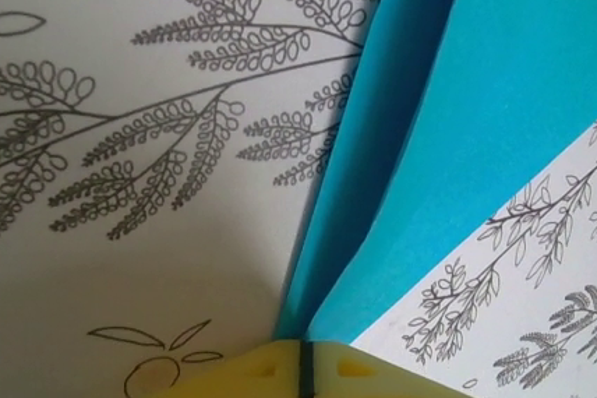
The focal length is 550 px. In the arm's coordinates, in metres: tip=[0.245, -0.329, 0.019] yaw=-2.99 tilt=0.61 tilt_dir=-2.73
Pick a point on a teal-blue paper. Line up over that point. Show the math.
Teal-blue paper: pixel (410, 16)
Going straight down, the gripper lands at: (293, 353)
Gap right in the image ≈ 0.022 m
Gap up in the image ≈ 0.057 m
Image right, in the arm's axes = (cos(yaw), sin(yaw)) = (cos(-2.99), sin(-2.99)) = (-0.989, -0.151)
Image up, in the arm's axes = (-sin(yaw), cos(yaw)) = (0.151, -0.989)
Move = gap right · image right + gap up · image up = 0.022 · (-0.989, -0.151) + 0.057 · (0.151, -0.989) = (-0.013, -0.060) m
Target = tip + move = (0.245, -0.329) + (-0.013, -0.060) = (0.232, -0.389) m
Distance to move = √((-0.013)² + (-0.060)²) = 0.061 m
Lined up before moving (within 0.02 m)? 0.061 ≥ 0.02, so no
